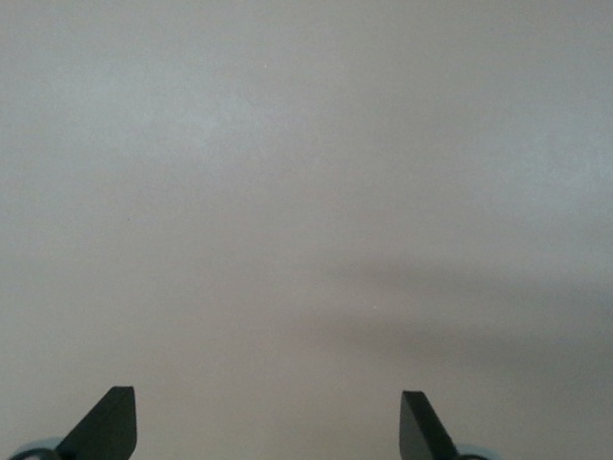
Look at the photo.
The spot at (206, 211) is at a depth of 605 mm.
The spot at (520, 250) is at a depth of 604 mm.
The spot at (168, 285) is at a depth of 615 mm.
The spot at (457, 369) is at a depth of 620 mm.
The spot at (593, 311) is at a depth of 610 mm.
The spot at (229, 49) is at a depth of 585 mm.
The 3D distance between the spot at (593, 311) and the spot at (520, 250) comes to 133 mm.
